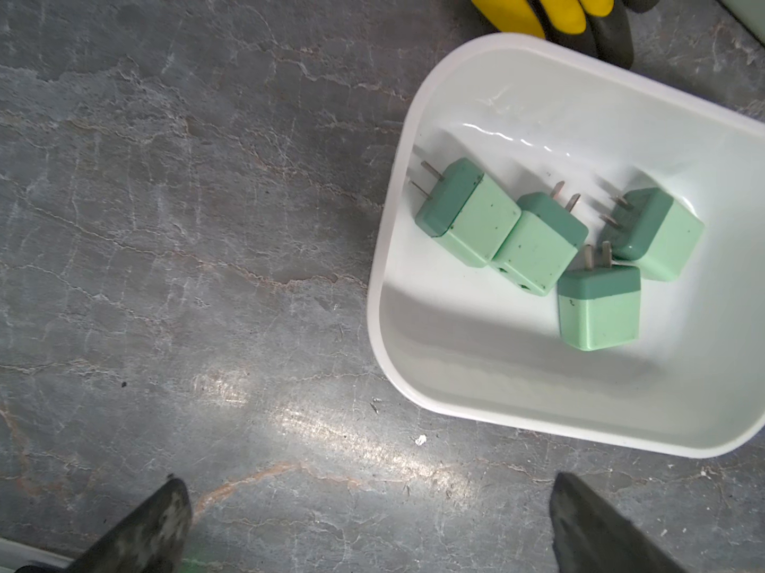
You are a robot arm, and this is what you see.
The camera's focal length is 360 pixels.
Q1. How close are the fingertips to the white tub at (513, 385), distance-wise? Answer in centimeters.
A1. It's 16.1 centimeters.

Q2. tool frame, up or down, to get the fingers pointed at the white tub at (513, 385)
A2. It's down in the gripper's frame.

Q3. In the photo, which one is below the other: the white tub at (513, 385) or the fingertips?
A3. The fingertips appear below the white tub at (513, 385) in the photo.

